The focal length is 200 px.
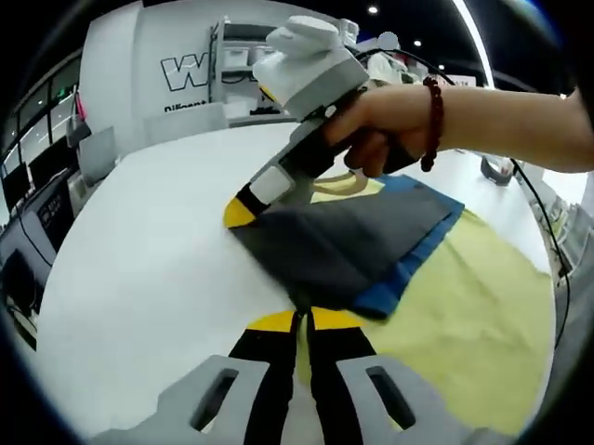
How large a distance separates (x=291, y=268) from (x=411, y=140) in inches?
5.09

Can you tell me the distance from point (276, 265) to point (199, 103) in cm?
251.7

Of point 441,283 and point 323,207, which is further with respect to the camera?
point 323,207

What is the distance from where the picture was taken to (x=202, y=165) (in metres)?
0.366

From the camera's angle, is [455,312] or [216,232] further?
[216,232]

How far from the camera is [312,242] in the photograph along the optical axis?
16.9cm

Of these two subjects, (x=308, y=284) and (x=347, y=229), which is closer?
(x=308, y=284)

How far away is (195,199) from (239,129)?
0.633m

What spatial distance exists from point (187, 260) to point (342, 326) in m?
0.143

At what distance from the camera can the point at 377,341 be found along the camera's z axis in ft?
0.337

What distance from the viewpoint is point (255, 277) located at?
150mm

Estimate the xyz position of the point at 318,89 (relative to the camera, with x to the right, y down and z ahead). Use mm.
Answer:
(13, -82, 101)

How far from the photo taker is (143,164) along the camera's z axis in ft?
1.369

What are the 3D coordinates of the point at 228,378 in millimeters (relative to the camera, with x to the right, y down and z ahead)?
(-26, 57, 52)

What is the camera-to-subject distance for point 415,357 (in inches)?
3.49

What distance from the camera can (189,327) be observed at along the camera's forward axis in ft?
0.352

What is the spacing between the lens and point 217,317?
11.7cm
